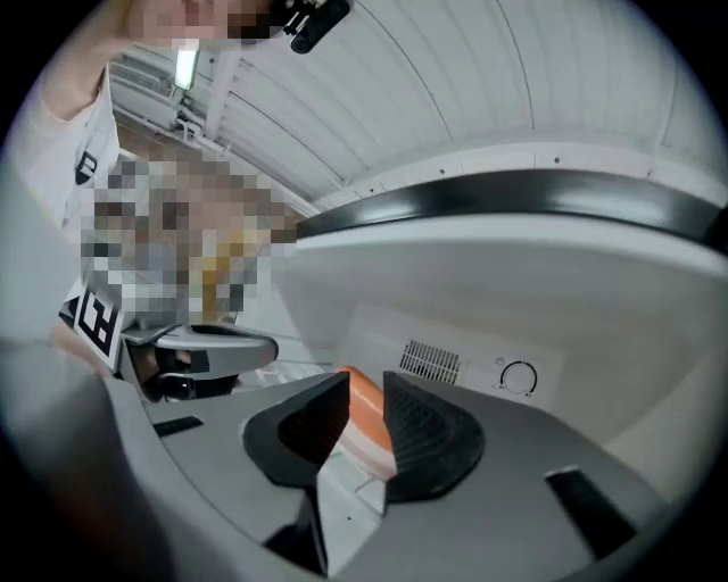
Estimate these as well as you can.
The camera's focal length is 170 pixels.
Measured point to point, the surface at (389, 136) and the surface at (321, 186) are 4.8 feet apart.
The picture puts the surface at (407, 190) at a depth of 0.2 feet.
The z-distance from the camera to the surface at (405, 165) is 4.8 feet.
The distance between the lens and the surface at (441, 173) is 5.2 feet.
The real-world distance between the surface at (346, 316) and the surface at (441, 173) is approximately 6.6 feet.
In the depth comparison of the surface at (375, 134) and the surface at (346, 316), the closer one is the surface at (346, 316).
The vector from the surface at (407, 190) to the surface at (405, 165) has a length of 6.2 feet.
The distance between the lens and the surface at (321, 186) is 8.1 feet.
